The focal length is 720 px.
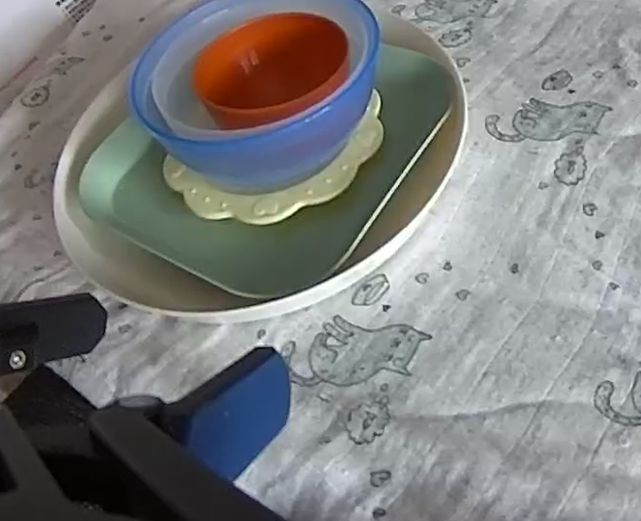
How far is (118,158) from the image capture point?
0.326 meters

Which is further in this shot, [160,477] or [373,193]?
[373,193]

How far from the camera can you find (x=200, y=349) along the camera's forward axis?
26.3 centimetres

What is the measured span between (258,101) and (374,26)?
0.204 ft

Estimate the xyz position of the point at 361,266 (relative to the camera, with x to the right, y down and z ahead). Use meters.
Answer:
(0.014, 0.002, 0.252)

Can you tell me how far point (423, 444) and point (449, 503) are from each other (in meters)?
0.023

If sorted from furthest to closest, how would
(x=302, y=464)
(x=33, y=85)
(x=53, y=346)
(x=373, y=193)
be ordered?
1. (x=33, y=85)
2. (x=373, y=193)
3. (x=302, y=464)
4. (x=53, y=346)

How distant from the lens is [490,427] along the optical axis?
0.221 meters

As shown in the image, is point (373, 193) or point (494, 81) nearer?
point (373, 193)

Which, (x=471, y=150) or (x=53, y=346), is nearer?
(x=53, y=346)

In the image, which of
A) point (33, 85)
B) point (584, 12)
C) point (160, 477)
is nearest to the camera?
point (160, 477)

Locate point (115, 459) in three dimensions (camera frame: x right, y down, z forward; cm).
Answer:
(-2.7, 2.5, 8.5)

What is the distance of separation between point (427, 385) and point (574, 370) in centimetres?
5.0

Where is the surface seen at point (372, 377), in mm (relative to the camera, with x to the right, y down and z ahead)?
(17, 40, 242)

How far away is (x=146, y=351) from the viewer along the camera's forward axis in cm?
26.6

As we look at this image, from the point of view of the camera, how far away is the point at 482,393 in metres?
0.230

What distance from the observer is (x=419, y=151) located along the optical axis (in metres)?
0.277

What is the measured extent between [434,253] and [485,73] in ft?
0.351

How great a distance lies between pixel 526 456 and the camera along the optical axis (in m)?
0.211

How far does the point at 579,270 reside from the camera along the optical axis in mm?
252

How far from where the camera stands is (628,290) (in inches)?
9.56

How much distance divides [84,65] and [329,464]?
0.296m

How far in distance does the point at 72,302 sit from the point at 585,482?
0.538 ft
